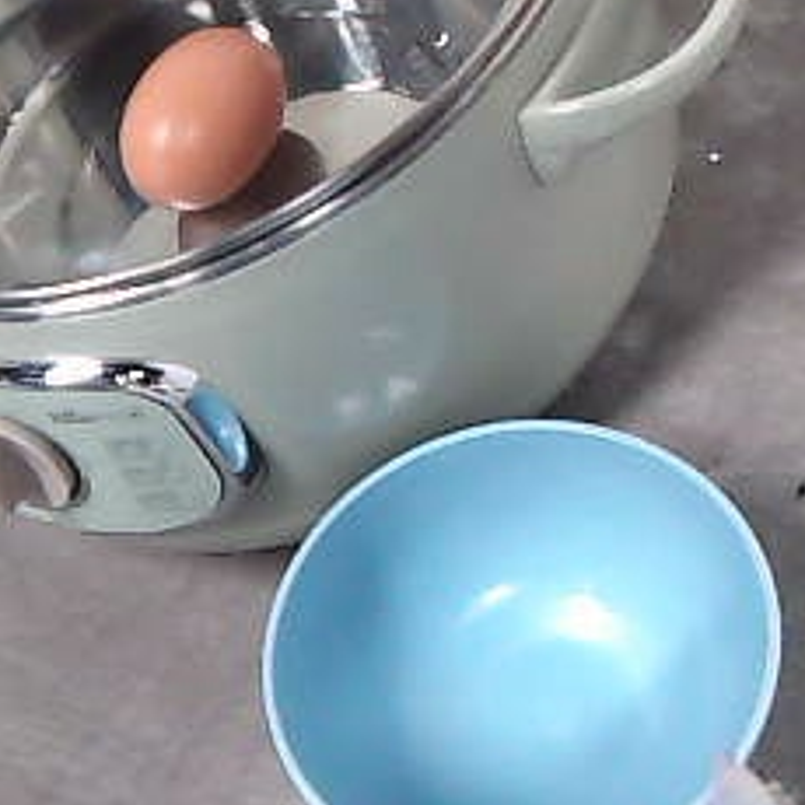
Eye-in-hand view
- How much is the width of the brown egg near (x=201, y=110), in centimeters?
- About 4.3 cm
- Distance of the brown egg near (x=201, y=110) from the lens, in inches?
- About 17.6 in
